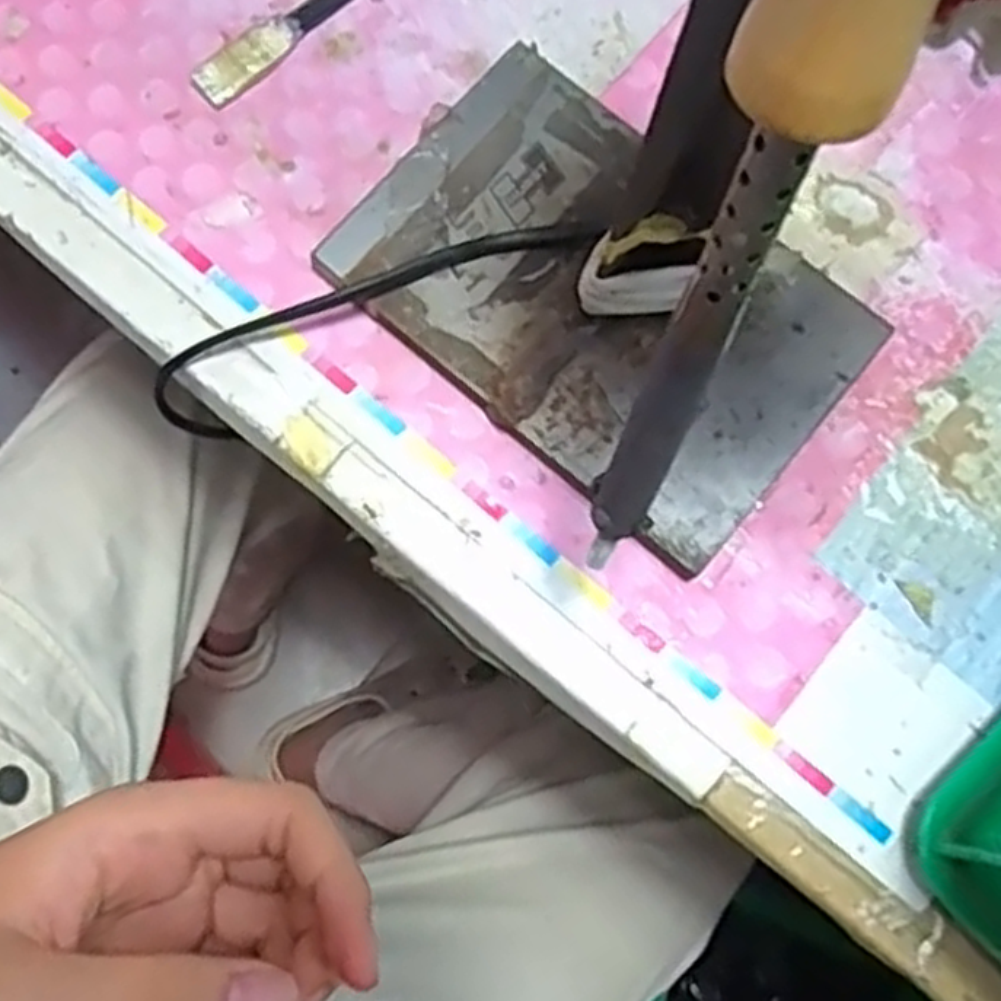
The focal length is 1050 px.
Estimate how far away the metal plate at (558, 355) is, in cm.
32.4
